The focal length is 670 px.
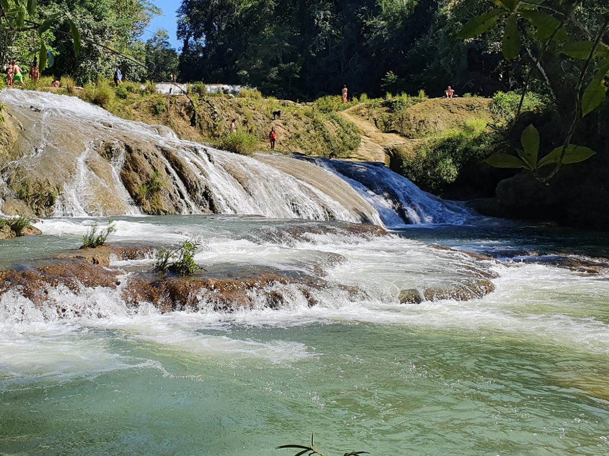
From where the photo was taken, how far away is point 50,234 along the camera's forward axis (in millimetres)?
11962

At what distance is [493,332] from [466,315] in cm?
80

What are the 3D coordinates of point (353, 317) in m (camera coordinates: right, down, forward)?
(0.57, 1.05, 8.15)

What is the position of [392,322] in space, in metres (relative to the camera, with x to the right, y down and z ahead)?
(0.99, 1.08, 7.96)

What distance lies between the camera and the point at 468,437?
15.8 ft

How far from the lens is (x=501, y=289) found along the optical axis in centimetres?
1035

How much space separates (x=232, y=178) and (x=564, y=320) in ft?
35.6

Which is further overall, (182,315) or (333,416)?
(182,315)

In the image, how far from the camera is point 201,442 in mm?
4541

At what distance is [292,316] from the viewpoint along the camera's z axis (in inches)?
321

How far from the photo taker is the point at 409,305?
8.93 m

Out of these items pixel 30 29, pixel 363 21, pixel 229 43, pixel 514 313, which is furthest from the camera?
pixel 229 43

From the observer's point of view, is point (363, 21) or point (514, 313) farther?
point (363, 21)

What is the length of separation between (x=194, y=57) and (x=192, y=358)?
180 feet

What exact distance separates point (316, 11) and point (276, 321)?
41198 mm

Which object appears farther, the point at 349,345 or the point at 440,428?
the point at 349,345

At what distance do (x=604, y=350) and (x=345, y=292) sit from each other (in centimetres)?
302

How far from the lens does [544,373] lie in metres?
6.32

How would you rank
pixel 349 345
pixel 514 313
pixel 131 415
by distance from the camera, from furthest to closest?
pixel 514 313
pixel 349 345
pixel 131 415

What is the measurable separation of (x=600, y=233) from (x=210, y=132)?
12909 mm

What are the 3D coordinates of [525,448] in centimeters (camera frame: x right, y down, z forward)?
(142, 143, 467)

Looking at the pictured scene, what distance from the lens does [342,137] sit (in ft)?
91.9

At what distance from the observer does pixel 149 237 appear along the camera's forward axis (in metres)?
11.6
